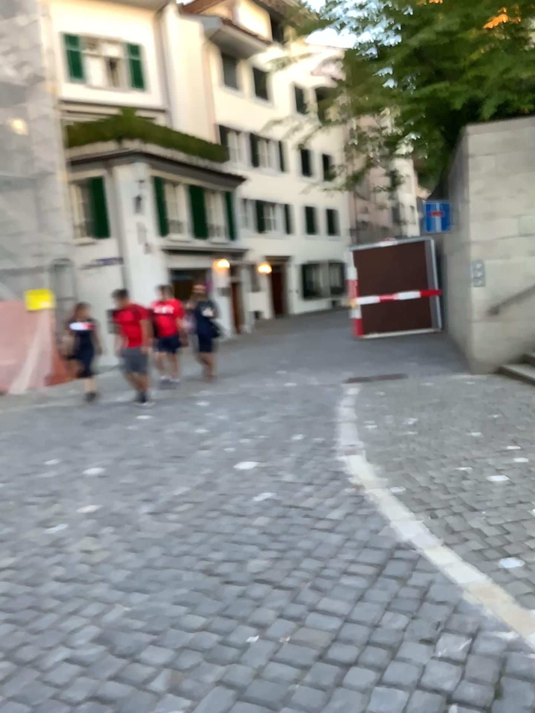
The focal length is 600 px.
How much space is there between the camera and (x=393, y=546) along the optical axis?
3.18m

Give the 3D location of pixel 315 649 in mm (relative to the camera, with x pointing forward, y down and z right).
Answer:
(2295, 1154, 187)

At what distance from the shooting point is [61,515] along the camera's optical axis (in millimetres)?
4039

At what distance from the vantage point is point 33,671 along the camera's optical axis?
2.31 m

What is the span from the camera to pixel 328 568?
2.97 metres

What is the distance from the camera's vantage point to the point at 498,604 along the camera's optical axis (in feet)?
8.31

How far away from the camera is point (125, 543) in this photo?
11.5 feet

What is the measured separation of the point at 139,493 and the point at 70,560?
1.13 m

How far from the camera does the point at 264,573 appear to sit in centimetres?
295

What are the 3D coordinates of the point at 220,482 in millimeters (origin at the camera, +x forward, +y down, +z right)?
(4570, 1019, -353)

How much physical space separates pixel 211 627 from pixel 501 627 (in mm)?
1175

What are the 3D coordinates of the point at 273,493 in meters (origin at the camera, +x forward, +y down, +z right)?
(4.20, 1.02, 0.05)

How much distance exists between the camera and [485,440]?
4801 millimetres

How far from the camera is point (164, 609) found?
8.81 feet

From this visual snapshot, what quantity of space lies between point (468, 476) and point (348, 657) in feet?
7.04
